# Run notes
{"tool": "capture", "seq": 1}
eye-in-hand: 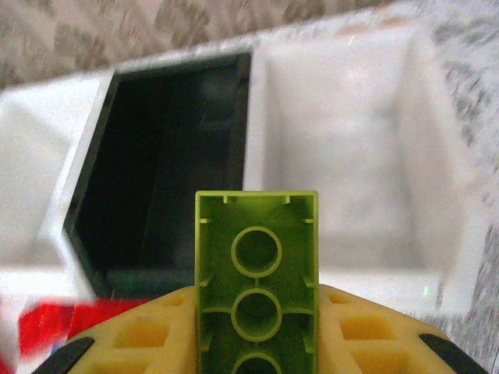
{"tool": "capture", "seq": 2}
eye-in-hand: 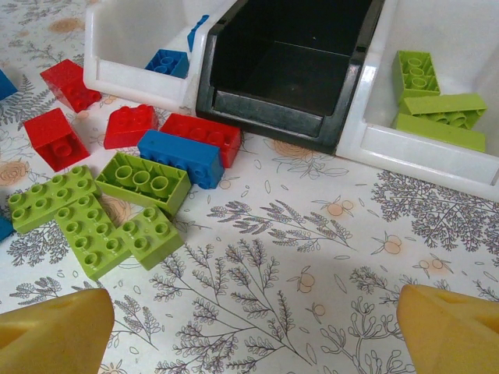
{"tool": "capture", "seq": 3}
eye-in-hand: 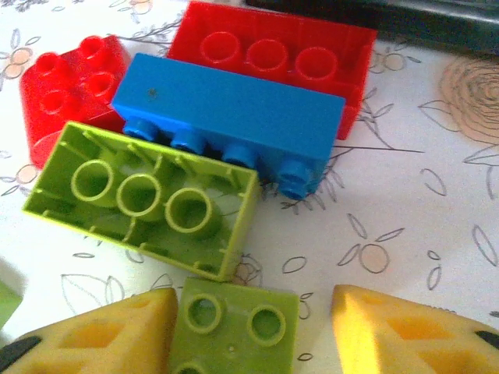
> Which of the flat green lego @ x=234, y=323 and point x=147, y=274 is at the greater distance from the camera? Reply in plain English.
It's point x=147, y=274.
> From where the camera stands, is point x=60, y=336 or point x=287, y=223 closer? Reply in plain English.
point x=60, y=336
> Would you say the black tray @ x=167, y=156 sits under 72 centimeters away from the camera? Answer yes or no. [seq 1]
Yes.
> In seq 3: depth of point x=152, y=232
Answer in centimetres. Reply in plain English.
That's 10 centimeters.
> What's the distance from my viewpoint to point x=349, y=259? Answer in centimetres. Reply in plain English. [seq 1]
That's 22 centimeters.
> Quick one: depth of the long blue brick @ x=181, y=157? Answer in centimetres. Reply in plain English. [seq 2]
Roughly 23 centimeters.
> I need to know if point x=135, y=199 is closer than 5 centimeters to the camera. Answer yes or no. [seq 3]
No.
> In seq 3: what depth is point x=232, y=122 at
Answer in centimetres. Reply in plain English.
8 centimeters, roughly.
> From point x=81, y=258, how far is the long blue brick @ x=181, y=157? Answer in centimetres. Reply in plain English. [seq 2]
Close to 10 centimeters.
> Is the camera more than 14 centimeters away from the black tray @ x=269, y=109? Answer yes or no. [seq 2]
Yes.
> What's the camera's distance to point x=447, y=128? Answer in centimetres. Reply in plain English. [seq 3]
It's roughly 11 centimeters from the lens.
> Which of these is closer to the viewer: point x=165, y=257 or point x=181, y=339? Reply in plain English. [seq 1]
Point x=181, y=339 is closest.
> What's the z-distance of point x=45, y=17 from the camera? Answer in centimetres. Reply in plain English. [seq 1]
35 centimeters from the camera.
